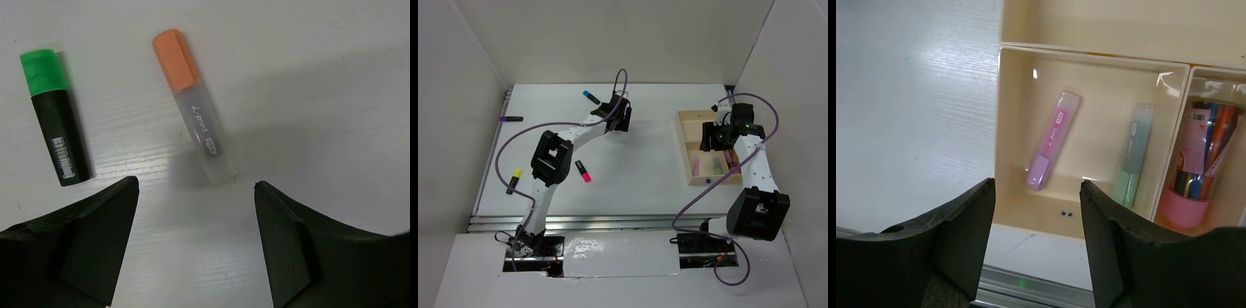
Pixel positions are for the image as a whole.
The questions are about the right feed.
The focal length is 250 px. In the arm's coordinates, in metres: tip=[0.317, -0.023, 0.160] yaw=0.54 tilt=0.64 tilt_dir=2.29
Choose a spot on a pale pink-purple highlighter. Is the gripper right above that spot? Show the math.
Pale pink-purple highlighter: pixel (1050, 140)
Going straight down, the gripper lands at: (1059, 139)
Error right in the image ≈ -0.009 m
Error up in the image ≈ -0.002 m
Image right, in the arm's axes = (cos(yaw), sin(yaw)) = (cos(0.54), sin(0.54)) = (0.858, 0.514)
Image up, in the arm's axes = (-sin(yaw), cos(yaw)) = (-0.514, 0.858)
Move = error right × image right + error up × image up = -0.009 × (0.858, 0.514) + (-0.002) × (-0.514, 0.858) = (-0.007, -0.006) m
Goal = tip + move = (0.317, -0.023) + (-0.007, -0.006) = (0.310, -0.029) m
Length of the move = √((-0.007)² + (-0.006)²) = 0.009 m
Lined up (within 0.02 m)? 0.009 < 0.02, so yes
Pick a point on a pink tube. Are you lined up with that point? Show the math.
Pink tube: pixel (1193, 183)
Going straight down, the gripper lands at: (1059, 139)
Error right in the image ≈ 0.133 m
Error up in the image ≈ -0.032 m
Image right, in the arm's axes = (cos(yaw), sin(yaw)) = (cos(0.54), sin(0.54)) = (0.858, 0.514)
Image up, in the arm's axes = (-sin(yaw), cos(yaw)) = (-0.514, 0.858)
Move = error right × image right + error up × image up = 0.133 × (0.858, 0.514) + (-0.032) × (-0.514, 0.858) = (0.131, 0.041) m
Goal = tip + move = (0.317, -0.023) + (0.131, 0.041) = (0.448, 0.018) m
Length of the move = √(0.131² + 0.041²) = 0.137 m
Lined up (within 0.02 m)? 0.137 ≥ 0.02, so no
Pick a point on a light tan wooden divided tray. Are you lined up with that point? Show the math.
Light tan wooden divided tray: pixel (1092, 54)
Going straight down, the gripper lands at: (1059, 139)
Error right in the image ≈ 0.032 m
Error up in the image ≈ 0.081 m
Image right, in the arm's axes = (cos(yaw), sin(yaw)) = (cos(0.54), sin(0.54)) = (0.858, 0.514)
Image up, in the arm's axes = (-sin(yaw), cos(yaw)) = (-0.514, 0.858)
Move = error right × image right + error up × image up = 0.032 × (0.858, 0.514) + 0.081 × (-0.514, 0.858) = (-0.014, 0.086) m
Goal = tip + move = (0.317, -0.023) + (-0.014, 0.086) = (0.303, 0.063) m
Length of the move = √((-0.014)² + 0.086²) = 0.087 m
Lined up (within 0.02 m)? 0.087 ≥ 0.02, so no
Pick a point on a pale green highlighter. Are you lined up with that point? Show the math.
Pale green highlighter: pixel (1132, 154)
Going straight down, the gripper lands at: (1059, 139)
Error right in the image ≈ 0.079 m
Error up in the image ≈ -0.011 m
Image right, in the arm's axes = (cos(yaw), sin(yaw)) = (cos(0.54), sin(0.54)) = (0.858, 0.514)
Image up, in the arm's axes = (-sin(yaw), cos(yaw)) = (-0.514, 0.858)
Move = error right × image right + error up × image up = 0.079 × (0.858, 0.514) + (-0.011) × (-0.514, 0.858) = (0.073, 0.031) m
Goal = tip + move = (0.317, -0.023) + (0.073, 0.031) = (0.390, 0.008) m
Length of the move = √(0.073² + 0.031²) = 0.079 m
Lined up (within 0.02 m)? 0.079 ≥ 0.02, so no
